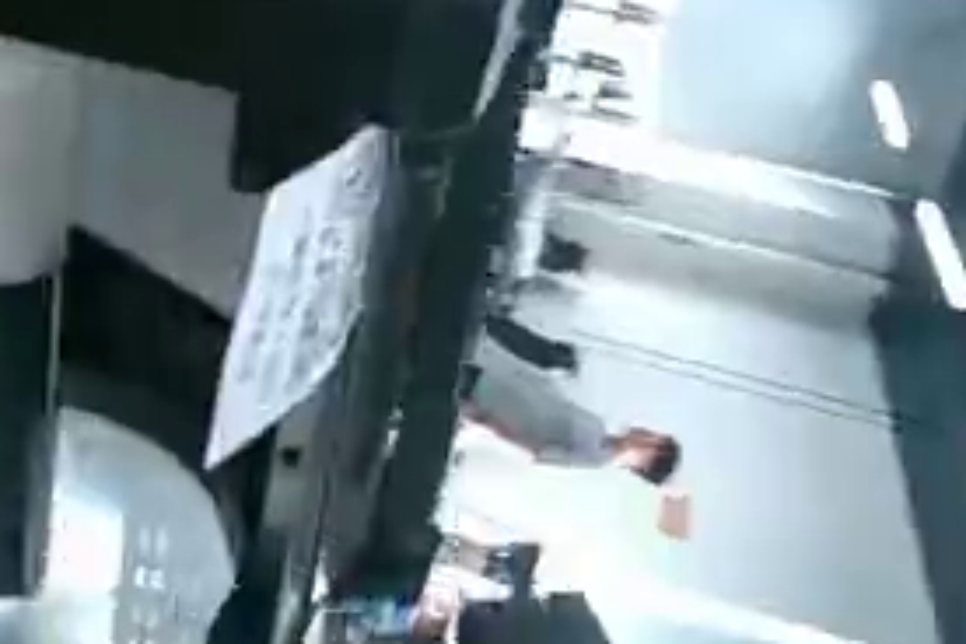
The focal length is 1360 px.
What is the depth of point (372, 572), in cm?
31.0
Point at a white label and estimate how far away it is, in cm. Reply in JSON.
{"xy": [309, 260], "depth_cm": 21.4}
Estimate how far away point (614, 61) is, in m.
6.938
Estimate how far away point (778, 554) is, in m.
5.808
